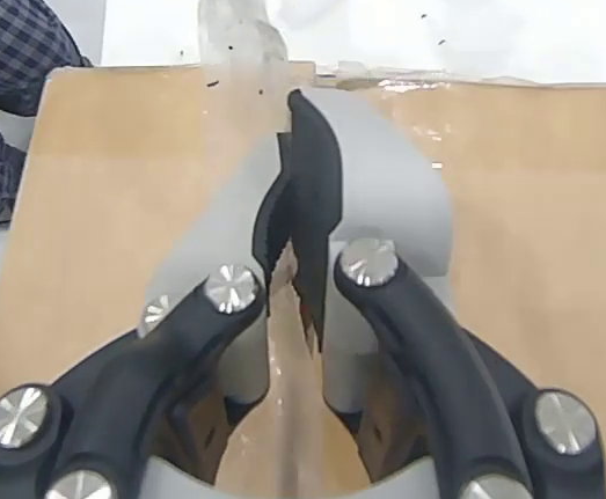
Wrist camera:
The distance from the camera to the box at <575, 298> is 16.1 cm.
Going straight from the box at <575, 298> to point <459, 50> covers 23.6 cm.
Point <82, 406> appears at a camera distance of 7.5 cm.
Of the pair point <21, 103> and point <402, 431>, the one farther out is point <21, 103>.
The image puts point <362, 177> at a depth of 9.2 cm.
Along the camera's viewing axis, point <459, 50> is 34.6 cm out.
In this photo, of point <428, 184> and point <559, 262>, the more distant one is point <559, 262>.
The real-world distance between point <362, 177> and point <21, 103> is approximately 74.6 cm.
